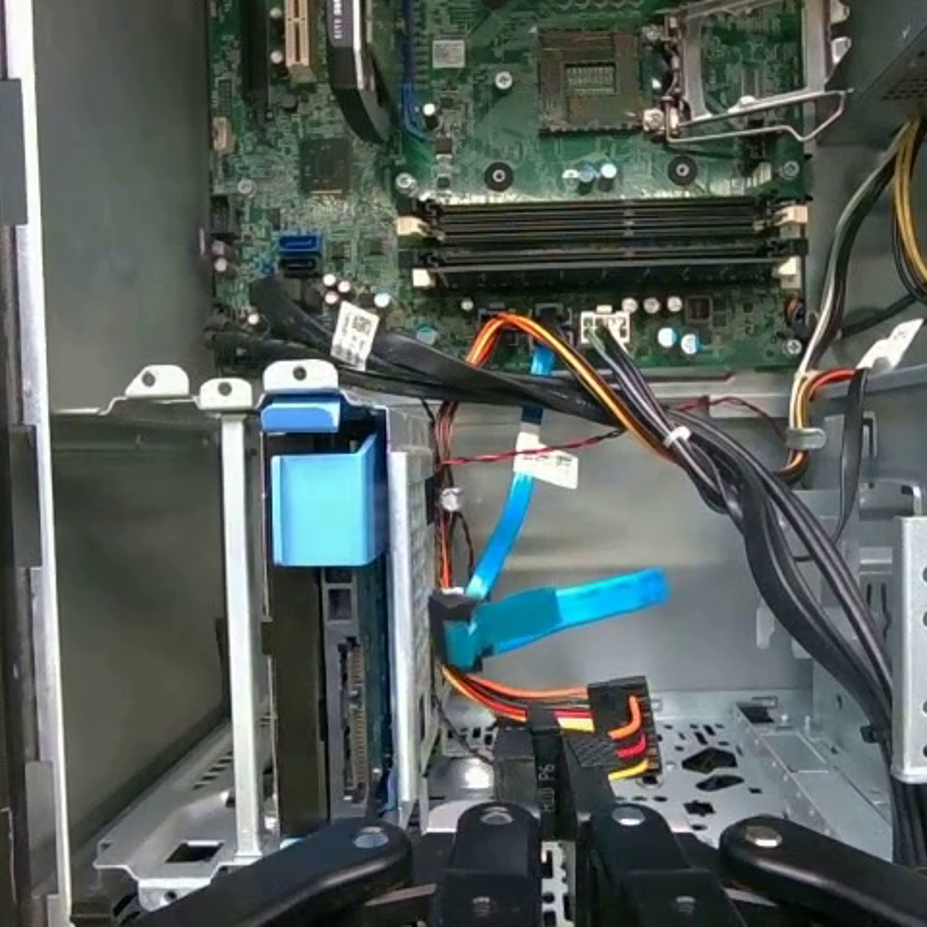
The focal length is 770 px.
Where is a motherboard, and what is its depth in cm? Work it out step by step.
Location: (441, 165)
Endpoints: (213, 187), (804, 187)
Size in pixels = 804 - 213 = 591 px
Physical size ≈ 24.3 cm
Distance = focal length × physical size / size in pixels = 770 × 24.3 / 591 = 31.7 cm
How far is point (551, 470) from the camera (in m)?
0.273
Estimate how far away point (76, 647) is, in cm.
21.2
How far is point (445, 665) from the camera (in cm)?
24.1
